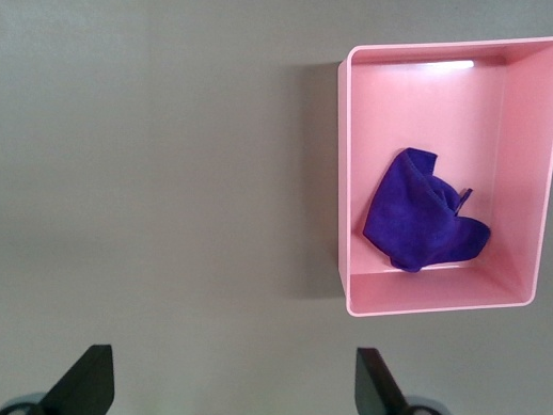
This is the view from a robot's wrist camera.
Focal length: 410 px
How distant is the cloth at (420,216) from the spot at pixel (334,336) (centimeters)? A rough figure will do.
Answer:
23 centimetres
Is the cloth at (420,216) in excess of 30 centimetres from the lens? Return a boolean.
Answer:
True
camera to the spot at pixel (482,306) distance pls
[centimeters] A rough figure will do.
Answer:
53 centimetres
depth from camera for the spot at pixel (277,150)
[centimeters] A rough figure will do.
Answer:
56 centimetres
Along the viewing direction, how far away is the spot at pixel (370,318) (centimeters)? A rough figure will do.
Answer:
64 centimetres
